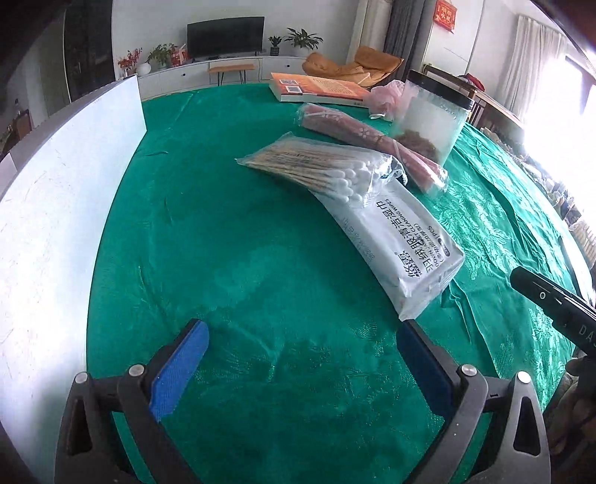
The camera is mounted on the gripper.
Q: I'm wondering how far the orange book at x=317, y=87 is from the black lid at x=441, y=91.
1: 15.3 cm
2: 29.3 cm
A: 2: 29.3 cm
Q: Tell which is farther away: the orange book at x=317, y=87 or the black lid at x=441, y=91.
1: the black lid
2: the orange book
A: 2: the orange book
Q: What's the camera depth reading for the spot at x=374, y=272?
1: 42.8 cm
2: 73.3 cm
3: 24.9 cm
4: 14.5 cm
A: 4: 14.5 cm
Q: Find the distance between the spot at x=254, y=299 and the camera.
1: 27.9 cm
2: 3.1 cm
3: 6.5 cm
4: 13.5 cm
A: 4: 13.5 cm
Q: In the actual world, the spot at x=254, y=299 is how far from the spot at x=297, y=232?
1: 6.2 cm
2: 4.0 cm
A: 1: 6.2 cm
